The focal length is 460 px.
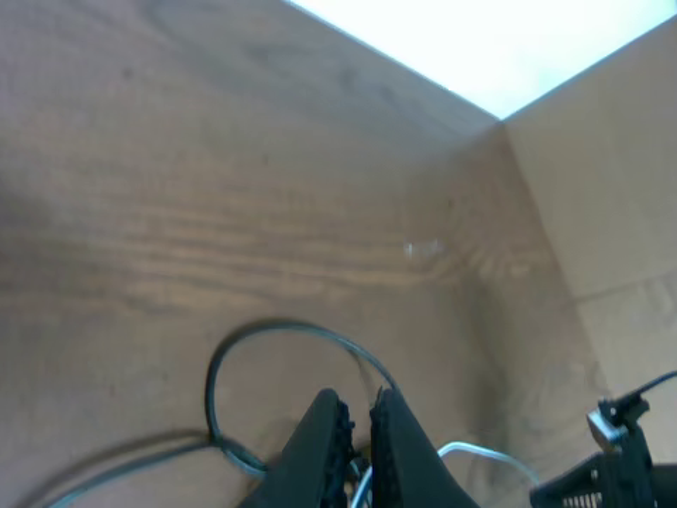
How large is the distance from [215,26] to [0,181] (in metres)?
0.26

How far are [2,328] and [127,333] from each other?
58 mm

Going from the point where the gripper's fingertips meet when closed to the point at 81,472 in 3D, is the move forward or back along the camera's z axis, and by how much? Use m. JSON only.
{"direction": "forward", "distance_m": 0.129}

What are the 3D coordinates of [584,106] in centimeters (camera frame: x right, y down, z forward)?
(48.4, -29.0, 87.2)

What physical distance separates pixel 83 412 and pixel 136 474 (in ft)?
0.14

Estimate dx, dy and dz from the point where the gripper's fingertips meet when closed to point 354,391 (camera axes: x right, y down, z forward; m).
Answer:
(0.010, 0.078, 0.277)

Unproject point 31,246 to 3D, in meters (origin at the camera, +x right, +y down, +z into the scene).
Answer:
(-0.161, -0.004, 0.248)

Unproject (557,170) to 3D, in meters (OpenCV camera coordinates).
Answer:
(0.447, -0.171, 0.907)

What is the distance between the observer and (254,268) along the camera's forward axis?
0.35 m

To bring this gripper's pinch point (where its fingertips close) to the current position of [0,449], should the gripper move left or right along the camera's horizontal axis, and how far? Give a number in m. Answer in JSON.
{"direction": "left", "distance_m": 0.152}

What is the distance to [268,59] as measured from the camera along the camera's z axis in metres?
0.47

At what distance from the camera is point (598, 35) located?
0.78m

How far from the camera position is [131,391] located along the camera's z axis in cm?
25.4

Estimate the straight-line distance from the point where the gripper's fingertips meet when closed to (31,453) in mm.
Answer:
195

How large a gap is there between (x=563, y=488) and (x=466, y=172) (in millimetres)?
483

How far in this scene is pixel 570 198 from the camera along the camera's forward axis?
35.16 inches

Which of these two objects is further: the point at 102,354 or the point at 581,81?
the point at 581,81

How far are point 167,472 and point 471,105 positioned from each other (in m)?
0.85

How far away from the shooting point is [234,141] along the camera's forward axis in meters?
0.39

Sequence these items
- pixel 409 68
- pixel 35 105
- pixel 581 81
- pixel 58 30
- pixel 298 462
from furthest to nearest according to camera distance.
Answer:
pixel 581 81, pixel 409 68, pixel 58 30, pixel 35 105, pixel 298 462

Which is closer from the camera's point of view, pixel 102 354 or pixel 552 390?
pixel 102 354

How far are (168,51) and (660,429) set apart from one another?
959 mm

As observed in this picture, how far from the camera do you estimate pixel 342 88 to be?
55.0cm

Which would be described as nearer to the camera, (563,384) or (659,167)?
(563,384)

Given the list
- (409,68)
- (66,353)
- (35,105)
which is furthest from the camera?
(409,68)

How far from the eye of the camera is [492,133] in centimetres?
92.9

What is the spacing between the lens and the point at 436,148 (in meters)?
0.69
